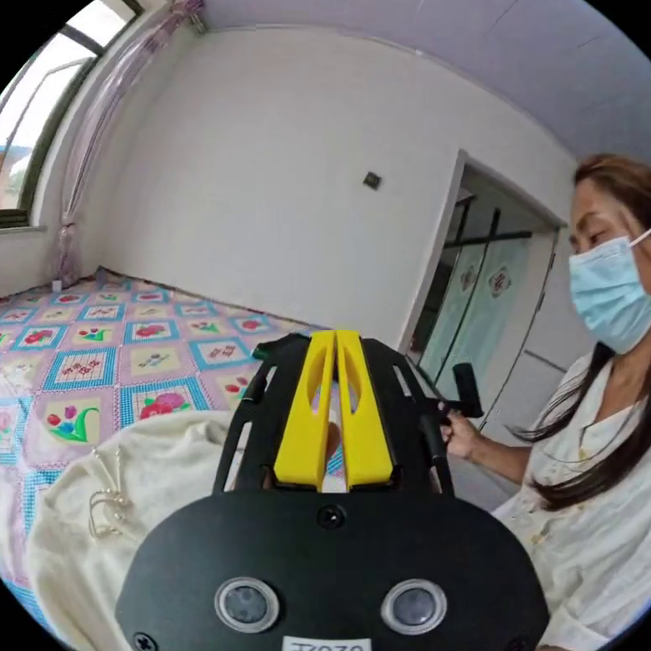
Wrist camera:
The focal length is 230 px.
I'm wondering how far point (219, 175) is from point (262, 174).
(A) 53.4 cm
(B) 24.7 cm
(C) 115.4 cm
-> (B)
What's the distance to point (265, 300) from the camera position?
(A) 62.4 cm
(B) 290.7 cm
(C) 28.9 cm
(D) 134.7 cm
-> (D)
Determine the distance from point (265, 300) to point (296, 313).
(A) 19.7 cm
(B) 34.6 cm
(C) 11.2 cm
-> (A)
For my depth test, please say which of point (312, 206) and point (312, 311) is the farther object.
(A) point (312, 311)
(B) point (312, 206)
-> (A)
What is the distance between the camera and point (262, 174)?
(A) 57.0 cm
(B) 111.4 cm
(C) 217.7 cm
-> (B)
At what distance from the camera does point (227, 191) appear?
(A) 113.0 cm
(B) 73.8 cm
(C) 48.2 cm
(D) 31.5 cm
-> (A)
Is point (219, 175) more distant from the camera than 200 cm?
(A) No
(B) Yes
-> (A)
